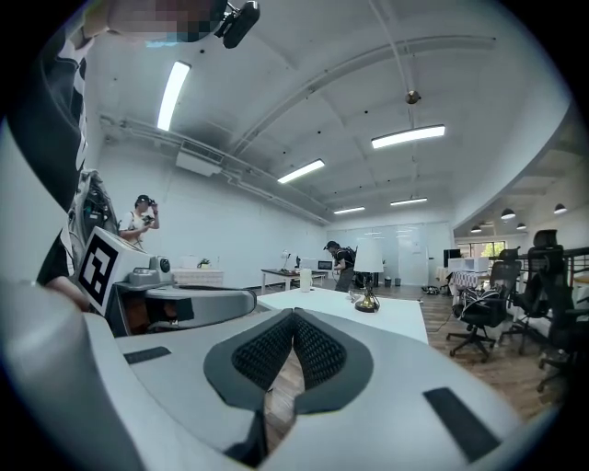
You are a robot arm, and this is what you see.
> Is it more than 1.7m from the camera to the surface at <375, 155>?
Yes.
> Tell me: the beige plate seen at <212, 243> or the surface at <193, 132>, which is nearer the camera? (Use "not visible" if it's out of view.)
not visible
